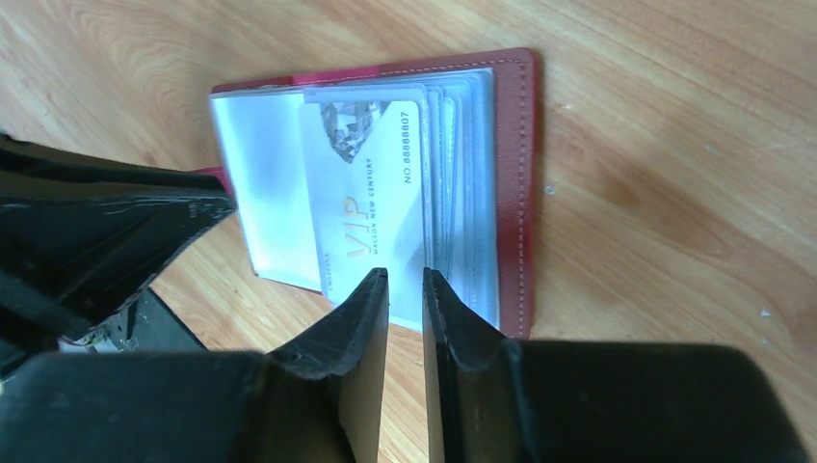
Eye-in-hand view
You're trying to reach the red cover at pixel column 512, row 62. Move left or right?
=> Right, judging by the image.
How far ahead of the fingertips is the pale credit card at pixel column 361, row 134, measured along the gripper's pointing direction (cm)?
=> 4.0 centimetres along the approach axis.
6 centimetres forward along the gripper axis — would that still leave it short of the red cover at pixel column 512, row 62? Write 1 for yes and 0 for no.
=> 0
